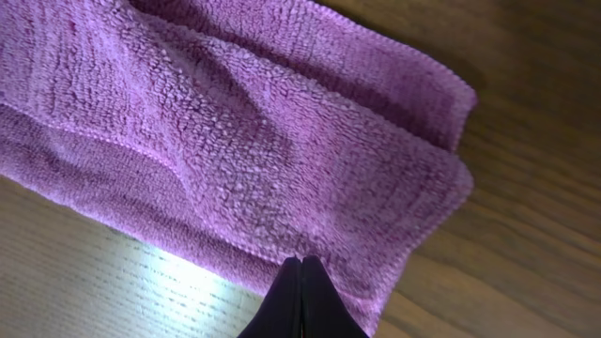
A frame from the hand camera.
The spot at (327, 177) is 0.6 in above the table.
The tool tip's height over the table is 1.9 in.
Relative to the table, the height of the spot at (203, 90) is 0.6 in.
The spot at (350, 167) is 0.7 in above the table.
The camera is 5.3 in above the table.
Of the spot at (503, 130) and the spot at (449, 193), the spot at (449, 193) is higher.
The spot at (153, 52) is 0.7 in above the table.
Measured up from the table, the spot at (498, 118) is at 0.0 in.
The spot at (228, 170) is 0.6 in above the table.
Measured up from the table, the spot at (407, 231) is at 0.8 in.
